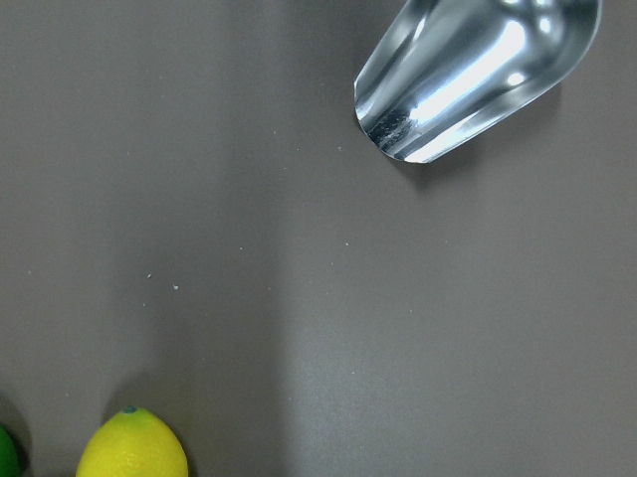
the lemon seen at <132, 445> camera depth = 27 cm
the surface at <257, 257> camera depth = 31 cm
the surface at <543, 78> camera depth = 27 cm
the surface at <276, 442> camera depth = 32 cm
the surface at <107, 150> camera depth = 31 cm
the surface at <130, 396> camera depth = 32 cm
